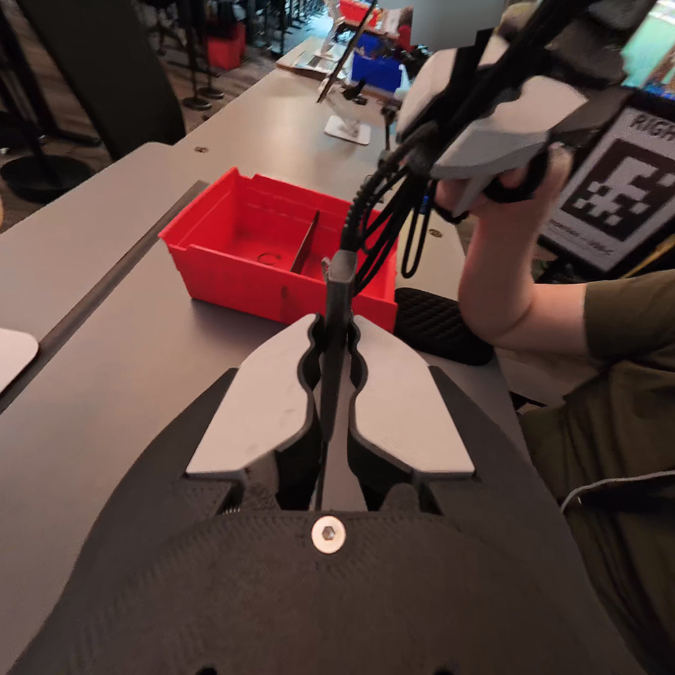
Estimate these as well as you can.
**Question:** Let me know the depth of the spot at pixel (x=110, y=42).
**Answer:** 27.2 inches

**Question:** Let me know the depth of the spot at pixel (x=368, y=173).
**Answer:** 35.3 inches

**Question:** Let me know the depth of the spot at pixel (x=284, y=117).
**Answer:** 40.9 inches

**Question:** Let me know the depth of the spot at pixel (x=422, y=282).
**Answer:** 21.6 inches

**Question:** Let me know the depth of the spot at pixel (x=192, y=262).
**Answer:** 13.2 inches

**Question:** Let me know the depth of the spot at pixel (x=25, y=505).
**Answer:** 9.1 inches

